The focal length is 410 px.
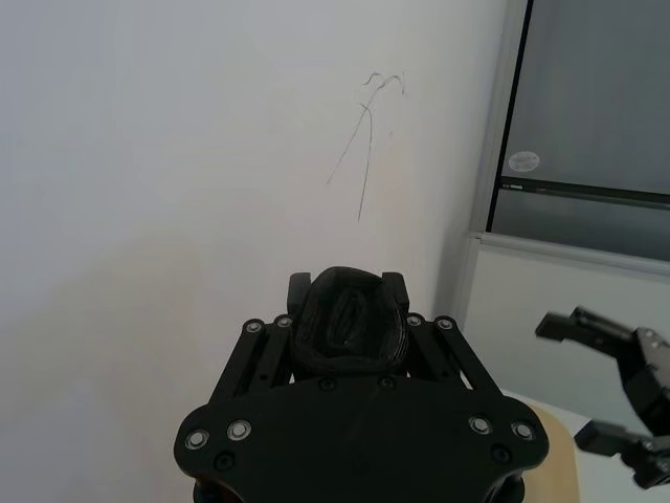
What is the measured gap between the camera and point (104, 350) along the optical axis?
0.657 feet

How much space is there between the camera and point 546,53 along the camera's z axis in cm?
112.8

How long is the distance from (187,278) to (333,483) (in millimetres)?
179

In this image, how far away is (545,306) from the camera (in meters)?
1.021

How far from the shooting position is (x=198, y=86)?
226 mm

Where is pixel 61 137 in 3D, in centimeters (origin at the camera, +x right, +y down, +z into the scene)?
(-10.9, -4.6, 16.3)

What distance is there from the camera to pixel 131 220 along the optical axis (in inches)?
7.92

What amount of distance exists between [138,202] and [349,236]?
11.09 inches

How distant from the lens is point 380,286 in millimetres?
162

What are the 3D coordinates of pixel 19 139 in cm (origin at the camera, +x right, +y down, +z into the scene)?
(-11.6, -4.2, 15.0)

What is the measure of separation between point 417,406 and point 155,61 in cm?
19.4

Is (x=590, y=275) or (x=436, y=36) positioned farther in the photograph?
(x=590, y=275)

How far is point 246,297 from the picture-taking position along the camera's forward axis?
304mm

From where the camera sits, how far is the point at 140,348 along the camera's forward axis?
22.0 cm

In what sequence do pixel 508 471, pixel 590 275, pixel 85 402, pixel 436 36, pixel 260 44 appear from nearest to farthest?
pixel 508 471, pixel 85 402, pixel 260 44, pixel 436 36, pixel 590 275

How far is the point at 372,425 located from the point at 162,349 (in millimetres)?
166

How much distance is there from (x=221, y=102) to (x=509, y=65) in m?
1.088

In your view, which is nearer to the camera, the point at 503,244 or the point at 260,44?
the point at 260,44

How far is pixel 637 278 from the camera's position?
3.029 feet

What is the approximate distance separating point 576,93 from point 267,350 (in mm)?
1272

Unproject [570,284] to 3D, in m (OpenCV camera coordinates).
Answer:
(0.570, 0.077, 0.989)

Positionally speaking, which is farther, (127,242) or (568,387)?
(568,387)

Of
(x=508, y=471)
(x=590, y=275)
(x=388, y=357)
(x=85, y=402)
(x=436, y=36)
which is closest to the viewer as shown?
(x=508, y=471)
